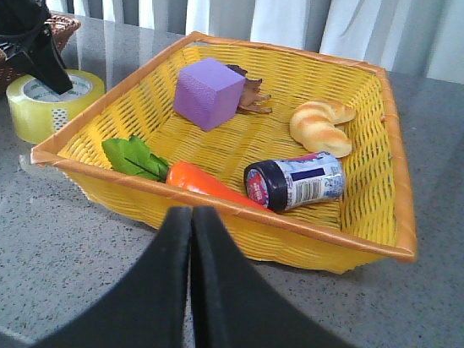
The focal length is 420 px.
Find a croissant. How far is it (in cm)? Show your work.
Location: (313, 122)
Opposite edges: (289, 124), (340, 129)
Span in pixels = sqrt((340 - 289)^2 + (129 - 124)^2) = 51 px
Real span ≈ 5.8 cm
Distance from the camera = focal length * real span / span in pixels = 420 * 5.8 / 51 = 47.8 cm
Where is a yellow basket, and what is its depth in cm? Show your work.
Location: (361, 229)
Opposite edges: (78, 116), (409, 180)
Span in pixels = sqrt((409 - 78)^2 + (180 - 116)^2) = 337 px
Real span ≈ 28.9 cm
Distance from the camera = focal length * real span / span in pixels = 420 * 28.9 / 337 = 36.0 cm
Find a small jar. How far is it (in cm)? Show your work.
Location: (281, 185)
Opposite edges: (247, 190), (343, 172)
Span in pixels = sqrt((343 - 247)^2 + (190 - 172)^2) = 98 px
Real span ≈ 9.0 cm
Distance from the camera = focal length * real span / span in pixels = 420 * 9.0 / 98 = 38.6 cm
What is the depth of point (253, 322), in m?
0.062
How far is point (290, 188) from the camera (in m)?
0.365
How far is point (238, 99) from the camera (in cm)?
52.7
